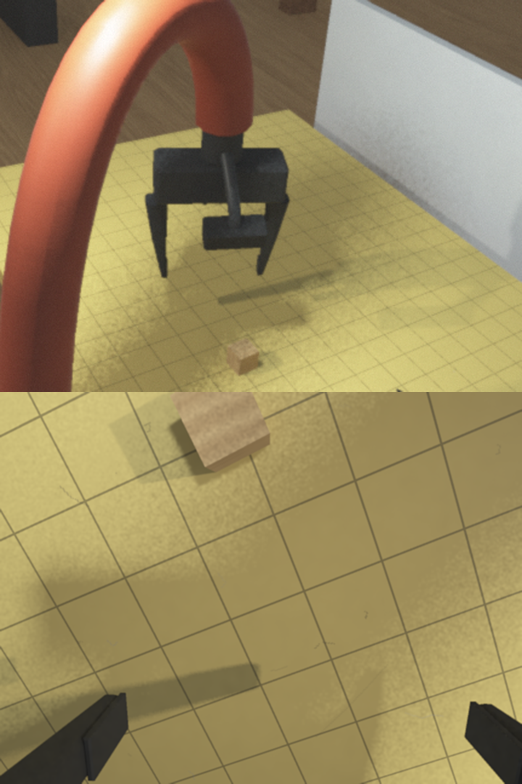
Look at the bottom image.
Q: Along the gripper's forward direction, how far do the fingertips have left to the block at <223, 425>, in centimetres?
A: 3.1
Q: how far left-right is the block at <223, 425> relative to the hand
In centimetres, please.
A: 2.5 to the left
